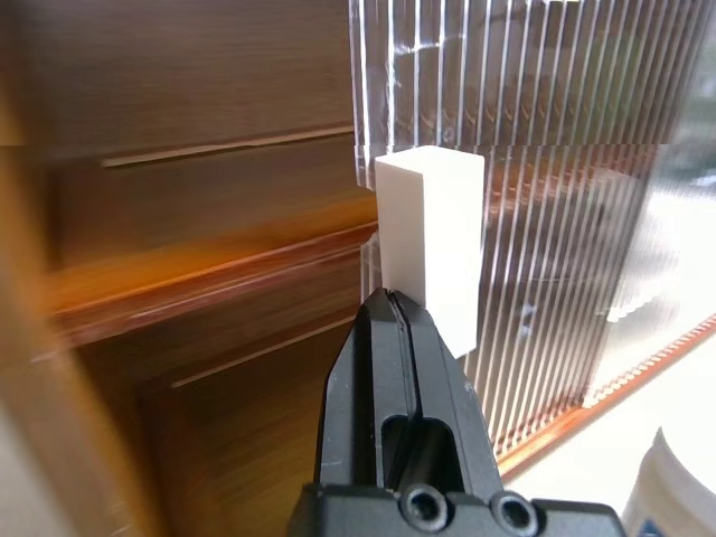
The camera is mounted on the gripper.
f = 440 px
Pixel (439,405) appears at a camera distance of 7cm.
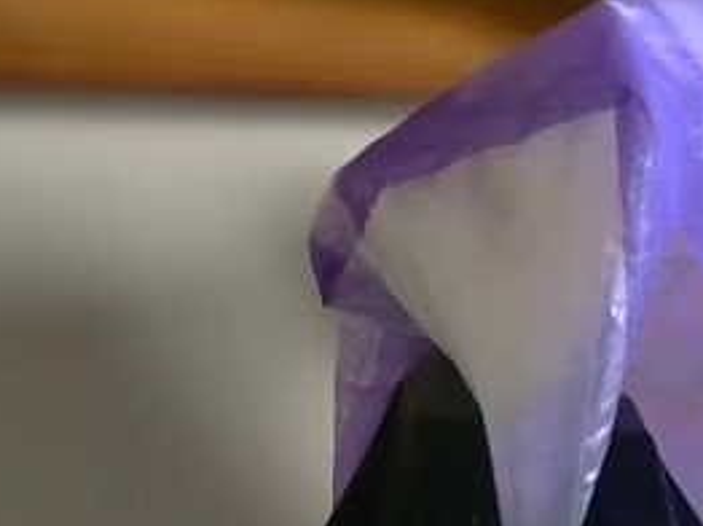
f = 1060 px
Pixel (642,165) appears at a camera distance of 7cm.
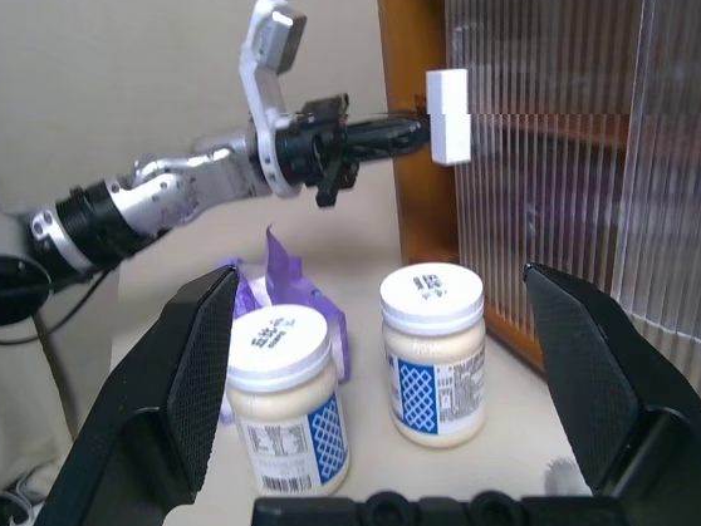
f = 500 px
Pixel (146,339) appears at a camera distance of 8cm.
